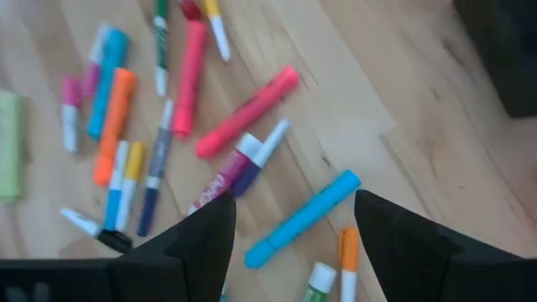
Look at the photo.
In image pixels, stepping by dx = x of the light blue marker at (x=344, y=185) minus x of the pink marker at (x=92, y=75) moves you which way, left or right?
Right

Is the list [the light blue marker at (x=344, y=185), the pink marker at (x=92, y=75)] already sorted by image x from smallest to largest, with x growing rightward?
No

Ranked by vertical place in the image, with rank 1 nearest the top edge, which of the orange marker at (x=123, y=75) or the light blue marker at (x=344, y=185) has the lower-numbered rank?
The orange marker

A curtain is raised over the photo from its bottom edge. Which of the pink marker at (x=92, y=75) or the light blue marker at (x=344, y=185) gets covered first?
The light blue marker

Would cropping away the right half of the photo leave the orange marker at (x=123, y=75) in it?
Yes

